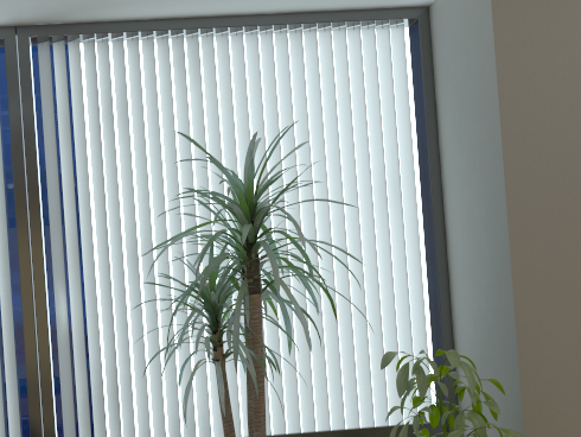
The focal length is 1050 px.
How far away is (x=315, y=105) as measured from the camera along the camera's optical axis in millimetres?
5857

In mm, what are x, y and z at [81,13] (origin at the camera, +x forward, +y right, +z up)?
(5391, -1079, 1054)

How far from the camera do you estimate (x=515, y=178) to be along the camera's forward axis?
5.01 metres

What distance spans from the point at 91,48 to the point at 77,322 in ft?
4.86

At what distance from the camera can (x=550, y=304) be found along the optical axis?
196 inches

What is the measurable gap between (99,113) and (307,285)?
4.92 ft

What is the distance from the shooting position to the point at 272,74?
5.81 m

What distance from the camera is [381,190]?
19.3 feet

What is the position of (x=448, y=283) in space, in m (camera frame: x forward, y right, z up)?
(5.79, 0.85, -0.36)

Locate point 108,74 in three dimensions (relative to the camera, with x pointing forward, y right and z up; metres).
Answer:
(5.64, -0.98, 0.78)

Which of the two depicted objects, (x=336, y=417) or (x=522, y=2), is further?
(x=336, y=417)

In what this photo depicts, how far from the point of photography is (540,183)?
503cm

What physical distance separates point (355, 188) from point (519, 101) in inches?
44.2

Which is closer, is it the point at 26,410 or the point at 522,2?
the point at 522,2

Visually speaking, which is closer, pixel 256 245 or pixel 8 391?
pixel 256 245

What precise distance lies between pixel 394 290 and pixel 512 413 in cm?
107

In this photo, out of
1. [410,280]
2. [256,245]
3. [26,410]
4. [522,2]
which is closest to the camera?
[256,245]

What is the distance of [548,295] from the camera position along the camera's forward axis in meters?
4.99

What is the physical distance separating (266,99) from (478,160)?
1.23 meters

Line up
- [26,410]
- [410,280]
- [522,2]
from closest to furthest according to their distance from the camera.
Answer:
1. [522,2]
2. [26,410]
3. [410,280]

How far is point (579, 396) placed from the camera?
497 cm

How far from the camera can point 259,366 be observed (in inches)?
187

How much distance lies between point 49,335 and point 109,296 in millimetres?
388
